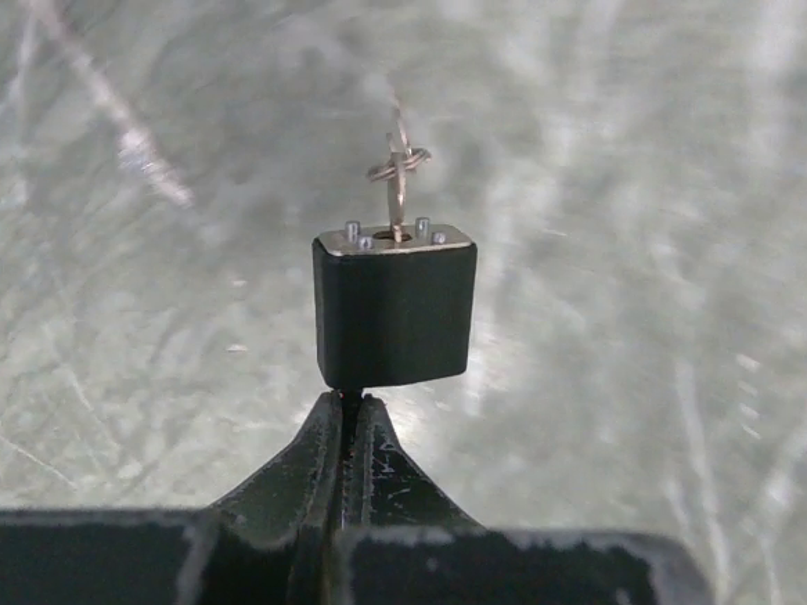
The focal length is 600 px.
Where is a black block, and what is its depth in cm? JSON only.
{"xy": [393, 290], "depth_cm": 12.5}
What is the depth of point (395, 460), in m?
0.099
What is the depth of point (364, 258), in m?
0.120
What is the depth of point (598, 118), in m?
0.184
